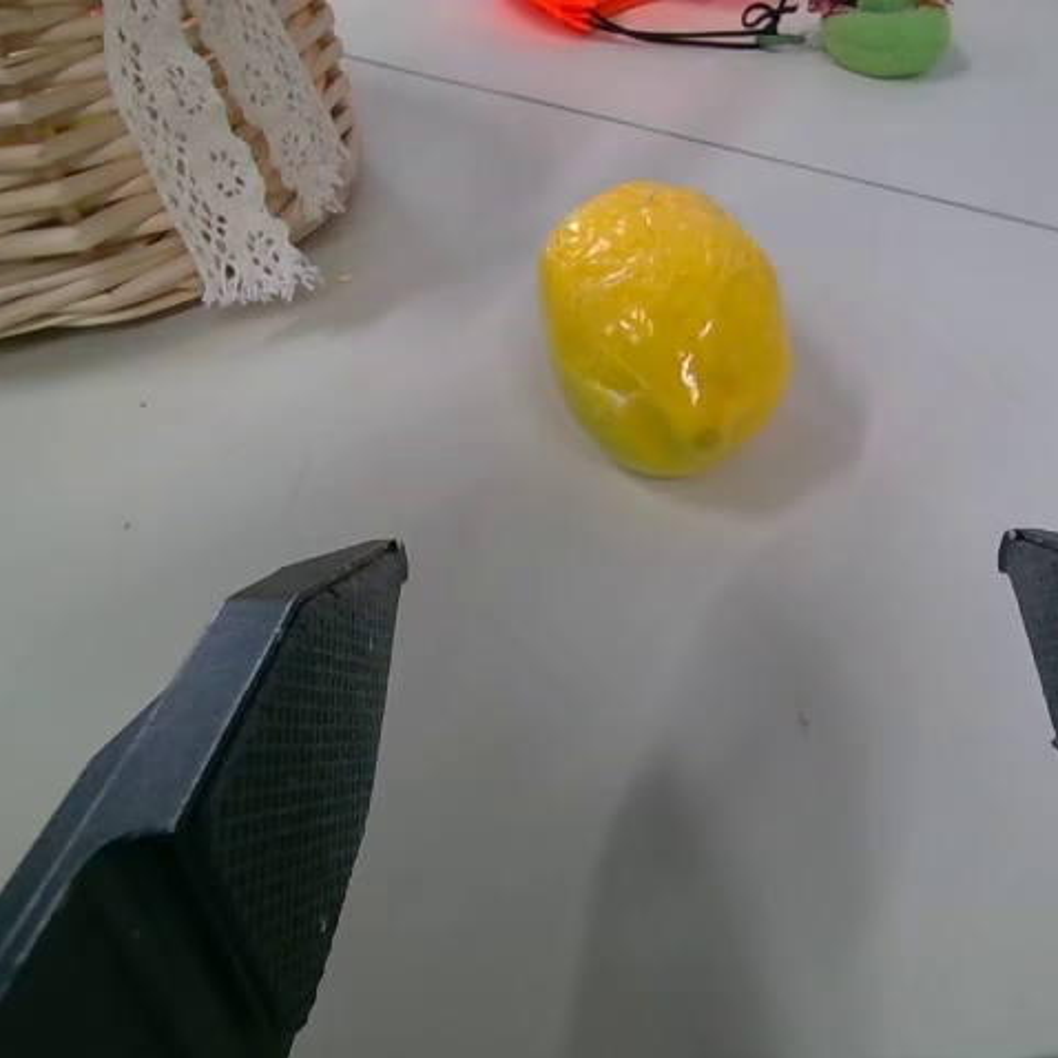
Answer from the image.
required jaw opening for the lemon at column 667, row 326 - 50 millimetres
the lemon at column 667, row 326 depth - 172 millimetres
